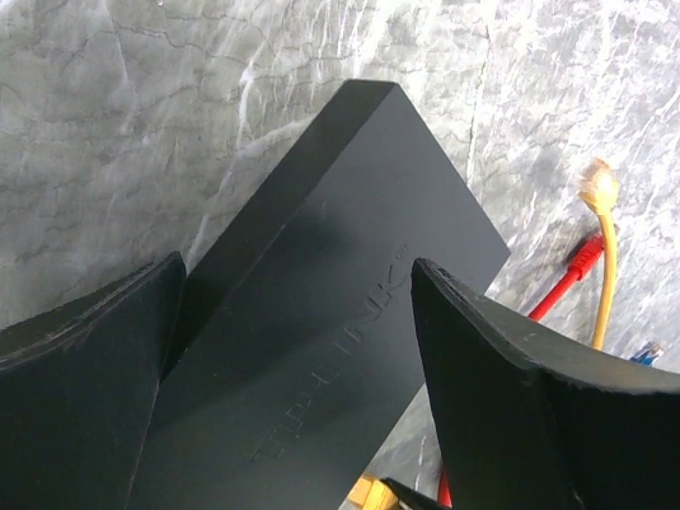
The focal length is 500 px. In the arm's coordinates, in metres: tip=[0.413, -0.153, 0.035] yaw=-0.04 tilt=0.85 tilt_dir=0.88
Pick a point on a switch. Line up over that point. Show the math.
Switch: at (340, 332)
Spot straight below the gripper: (292, 267)
Error right in the picture ≈ 0.016 m
Error up in the picture ≈ -0.024 m
Picture right, in the arm's axes = (cos(yaw), sin(yaw)) = (cos(-0.04), sin(-0.04)) = (0.999, -0.040)
Picture up, in the arm's axes = (-sin(yaw), cos(yaw)) = (0.040, 0.999)
Move = error right × picture right + error up × picture up = 0.016 × (0.999, -0.040) + (-0.024) × (0.040, 0.999) = (0.015, -0.025) m
Target = tip + move = (0.413, -0.153) + (0.015, -0.025) = (0.428, -0.178) m
Length of the move = √(0.015² + (-0.025)²) = 0.029 m
Lined up before moving (within 0.02 m)? 0.029 ≥ 0.02, so no
